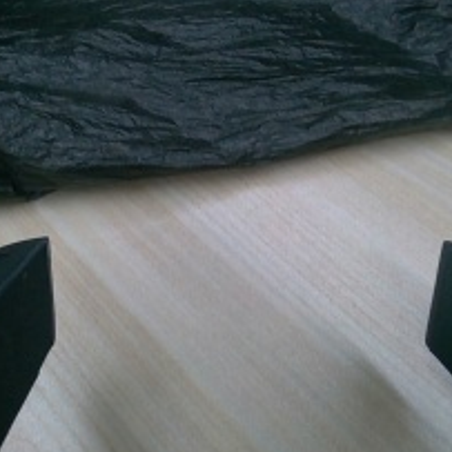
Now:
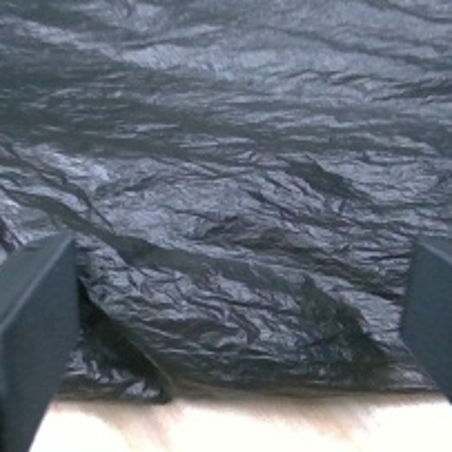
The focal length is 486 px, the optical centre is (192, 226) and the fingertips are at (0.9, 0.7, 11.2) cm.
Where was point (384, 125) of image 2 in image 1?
[205, 4]
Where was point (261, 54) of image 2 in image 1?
out of view
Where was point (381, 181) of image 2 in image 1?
[194, 35]
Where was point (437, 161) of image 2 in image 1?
[240, 19]
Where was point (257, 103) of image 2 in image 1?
[103, 1]
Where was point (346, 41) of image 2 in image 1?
out of view
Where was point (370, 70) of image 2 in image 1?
out of view
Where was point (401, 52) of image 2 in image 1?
out of view
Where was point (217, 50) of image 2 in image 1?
out of view
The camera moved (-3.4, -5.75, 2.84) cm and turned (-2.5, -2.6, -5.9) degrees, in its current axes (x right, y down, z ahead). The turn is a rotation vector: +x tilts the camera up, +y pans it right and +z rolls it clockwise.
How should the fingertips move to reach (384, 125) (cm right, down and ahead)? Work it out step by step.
Same point in image 1: (205, 4)
Lens distortion: small
With the camera's turn undone = (205, 4) rotated by (2.5, 2.6, 5.9) degrees = (252, -19)
Parallax in y = -19 - 125 = -144 px
Pixels from centre = -19 - 226 = -245 px
Depth = (focal length * move down - pixels from centre * move ahead) / parallax = (486 * (-5.75) - (-245) * 2.84) / (-144) = (-2794.5 - (-695.8)) / (-144) = -2098.7 / (-144) = 14.6 cm
Right of the camera = (x - centre x) * depth / focal length = (384 - 192) * 14.6 / 486 = 5.8 cm
Down from the camera = (y - centre y) * depth / focal length = (125 - 226) * 14.6 / 486 = -3.0 cm
From the fingertips = (right, down, depth) - fingertips = (5.8, -3.0, 14.6) - (0.9, 0.7, 11.2) = (4.9, -3.7, 3.4) cm
Between the fingers? no
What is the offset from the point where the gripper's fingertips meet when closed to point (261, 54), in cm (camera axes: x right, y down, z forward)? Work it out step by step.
Same point in image 1: out of view, so can't triangulate
Depth ~ 17.1 cm
Right of the camera = (x - centre x) * depth / focal length = (261 - 192) * 17.1 / 486 = 2.4 cm
Down from the camera = (y - centre y) * depth / focal length = (54 - 226) * 17.1 / 486 = -6.1 cm
From the fingertips = (right, down, depth) - fingertips = (2.4, -6.1, 17.1) - (0.9, 0.7, 11.2) = (1.5, -6.8, 5.9) cm
Between the fingers? no
